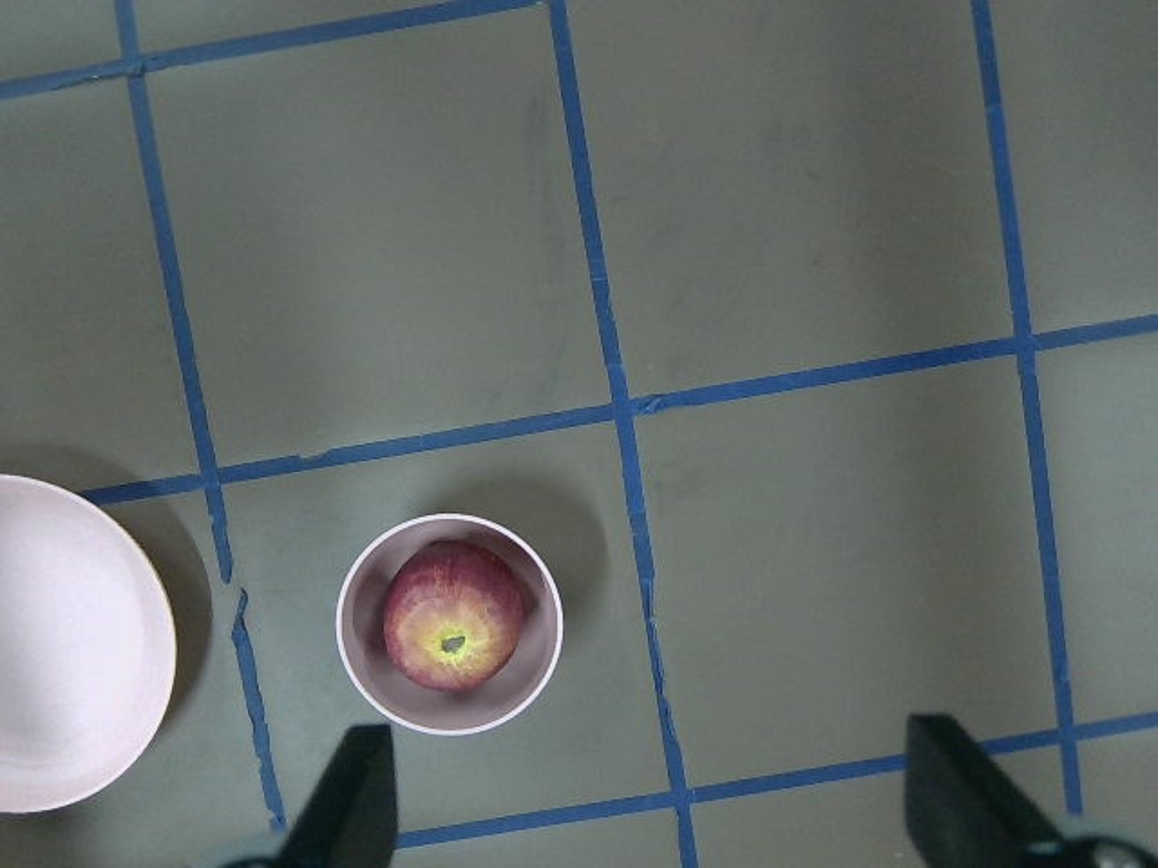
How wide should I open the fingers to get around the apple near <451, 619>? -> Approx. 7.3 cm.
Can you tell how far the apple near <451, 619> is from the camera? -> Approx. 43.5 cm.
